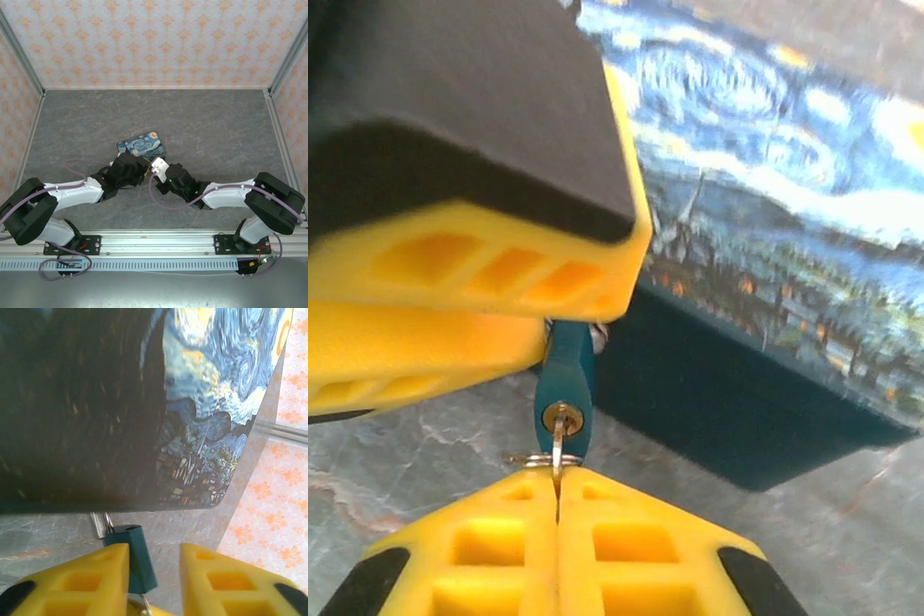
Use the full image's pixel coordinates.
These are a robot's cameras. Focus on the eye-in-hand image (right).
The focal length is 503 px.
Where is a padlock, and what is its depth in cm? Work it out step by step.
Position in the image: (566, 375)
Edges: (537, 387), (592, 392)
Span in pixels = √((592 - 537)² + (392 - 387)²) = 55 px
Physical span ≈ 1.2 cm
Depth = focal length × physical span / span in pixels = 503 × 1.2 / 55 = 11.0 cm
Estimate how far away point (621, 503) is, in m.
0.076
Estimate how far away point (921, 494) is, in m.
0.179
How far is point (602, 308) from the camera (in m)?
0.079
